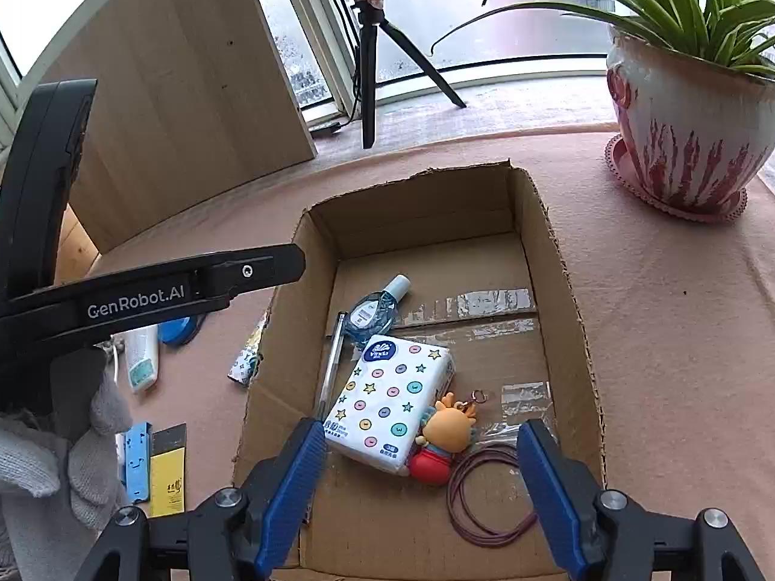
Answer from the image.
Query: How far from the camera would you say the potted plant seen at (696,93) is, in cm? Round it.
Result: 15 cm.
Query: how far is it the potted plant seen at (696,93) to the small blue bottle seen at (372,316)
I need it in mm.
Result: 270 mm.
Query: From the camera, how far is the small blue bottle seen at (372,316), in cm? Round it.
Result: 24 cm.
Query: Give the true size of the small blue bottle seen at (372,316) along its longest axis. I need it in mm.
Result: 50 mm.
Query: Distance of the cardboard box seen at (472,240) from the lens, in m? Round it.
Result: 0.29 m.
